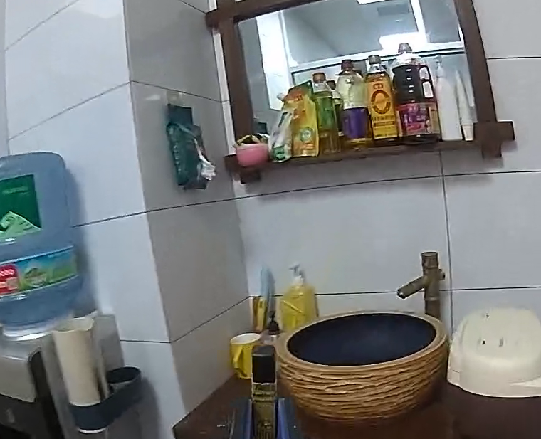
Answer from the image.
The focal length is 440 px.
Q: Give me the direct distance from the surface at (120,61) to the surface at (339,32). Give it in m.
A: It comes to 0.584 m.
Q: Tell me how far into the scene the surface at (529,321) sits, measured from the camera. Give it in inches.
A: Looks like 28.1 in.
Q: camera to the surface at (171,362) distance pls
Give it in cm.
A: Around 94.3 cm.
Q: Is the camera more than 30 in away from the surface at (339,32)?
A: Yes.
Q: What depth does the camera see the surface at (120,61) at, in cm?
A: It's roughly 91.4 cm from the lens.
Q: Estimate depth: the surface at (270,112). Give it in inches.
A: About 48.7 in from the camera.
